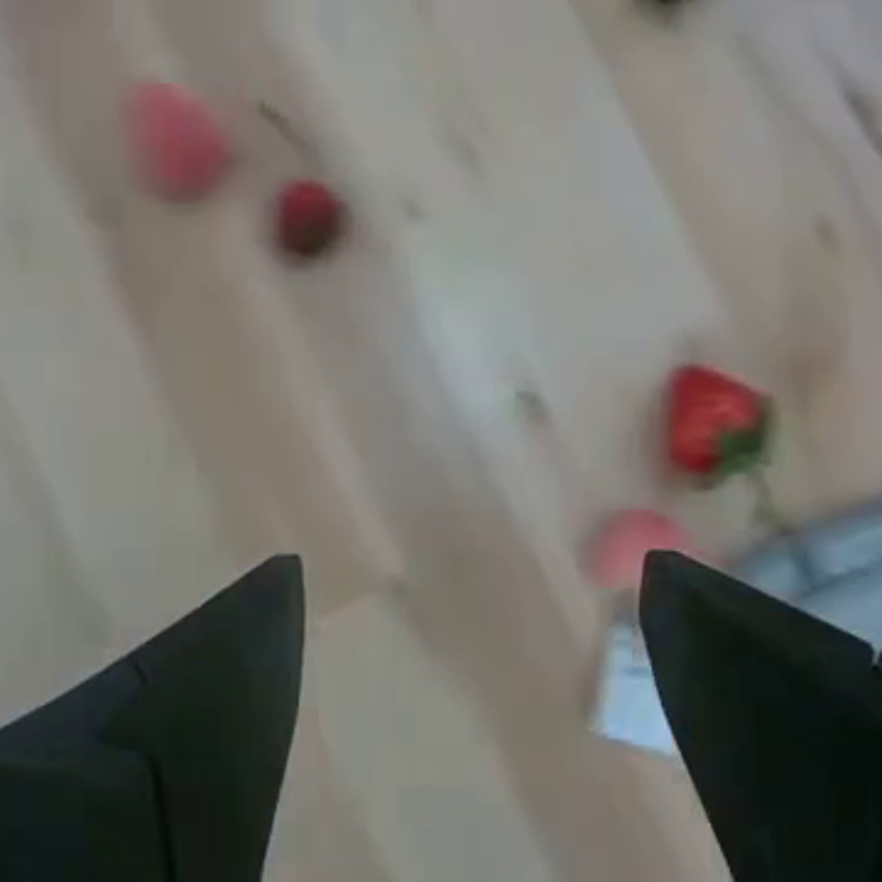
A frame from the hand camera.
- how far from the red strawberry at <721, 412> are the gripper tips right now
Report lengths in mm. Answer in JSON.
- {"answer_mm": 164}
